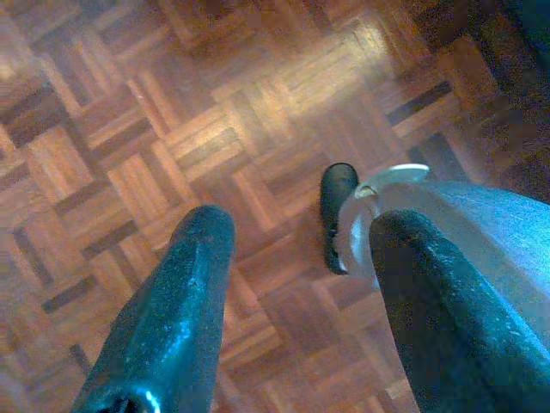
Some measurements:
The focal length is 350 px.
Seen from the camera, the parquet floor @ (172, 111) lies at a depth of 0.65 m.
Seen from the camera, point (48, 259) lies at a depth of 0.68 m.
The parquet floor @ (172, 111) lies at a distance from point (45, 312) of about 0.47 m.
